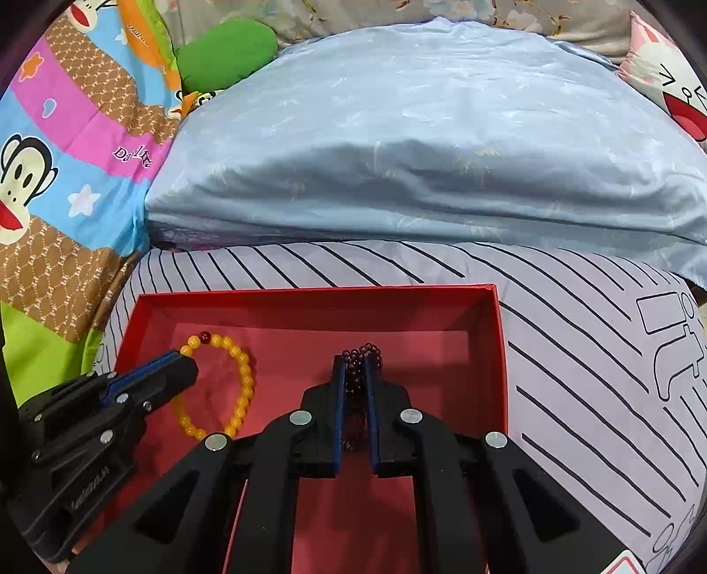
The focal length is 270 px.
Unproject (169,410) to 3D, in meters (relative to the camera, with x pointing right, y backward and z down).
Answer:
(-0.145, -0.163, 0.088)

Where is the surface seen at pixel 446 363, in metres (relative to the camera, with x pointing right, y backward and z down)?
(0.050, -0.141, 0.036)

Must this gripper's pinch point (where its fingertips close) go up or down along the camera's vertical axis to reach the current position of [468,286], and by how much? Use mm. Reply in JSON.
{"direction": "up", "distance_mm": 41}

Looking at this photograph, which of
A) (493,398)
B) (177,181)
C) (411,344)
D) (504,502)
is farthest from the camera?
(177,181)

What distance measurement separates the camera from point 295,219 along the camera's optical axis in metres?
0.29

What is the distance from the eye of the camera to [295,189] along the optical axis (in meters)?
0.26

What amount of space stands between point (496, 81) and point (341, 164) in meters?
0.26

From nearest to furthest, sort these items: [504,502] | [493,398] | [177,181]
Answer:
[504,502] → [493,398] → [177,181]

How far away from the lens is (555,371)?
120 millimetres

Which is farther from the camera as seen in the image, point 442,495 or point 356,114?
point 356,114

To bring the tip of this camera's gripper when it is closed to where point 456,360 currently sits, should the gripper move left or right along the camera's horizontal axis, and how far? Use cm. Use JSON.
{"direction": "right", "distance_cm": 5.4}

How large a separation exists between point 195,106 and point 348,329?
2.678 feet

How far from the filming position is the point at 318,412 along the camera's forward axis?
0.08 m

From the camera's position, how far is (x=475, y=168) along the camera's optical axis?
19.6 centimetres

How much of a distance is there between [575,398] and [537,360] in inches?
1.39

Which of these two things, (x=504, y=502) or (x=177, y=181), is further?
(x=177, y=181)

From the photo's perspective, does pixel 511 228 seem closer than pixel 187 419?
No

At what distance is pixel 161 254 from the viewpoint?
281 mm

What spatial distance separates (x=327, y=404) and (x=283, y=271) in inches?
5.43

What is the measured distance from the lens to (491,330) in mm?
105

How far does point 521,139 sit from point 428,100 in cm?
11.2

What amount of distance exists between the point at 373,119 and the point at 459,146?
92mm

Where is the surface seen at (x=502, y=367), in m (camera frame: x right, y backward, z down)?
(0.055, -0.089, 0.026)

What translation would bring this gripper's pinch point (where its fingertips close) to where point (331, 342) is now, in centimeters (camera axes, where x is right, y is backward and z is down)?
(-1.5, -3.3, -0.9)

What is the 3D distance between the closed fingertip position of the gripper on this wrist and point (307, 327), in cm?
5.0

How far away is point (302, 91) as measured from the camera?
0.33 meters

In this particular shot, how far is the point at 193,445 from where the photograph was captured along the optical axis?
0.15 meters
